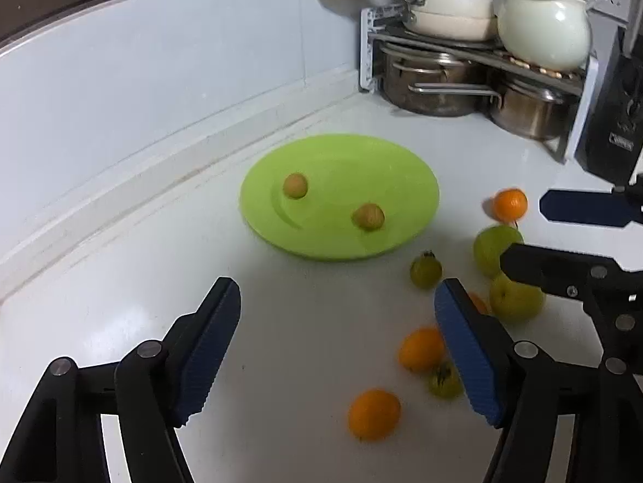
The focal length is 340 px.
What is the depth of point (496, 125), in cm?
53.8
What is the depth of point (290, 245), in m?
0.31
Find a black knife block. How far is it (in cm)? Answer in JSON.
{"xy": [615, 146], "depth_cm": 37.4}
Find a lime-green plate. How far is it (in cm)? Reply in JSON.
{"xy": [348, 171], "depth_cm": 42.1}
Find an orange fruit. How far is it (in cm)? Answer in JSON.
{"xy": [373, 415], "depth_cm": 17.5}
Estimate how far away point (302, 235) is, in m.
0.32
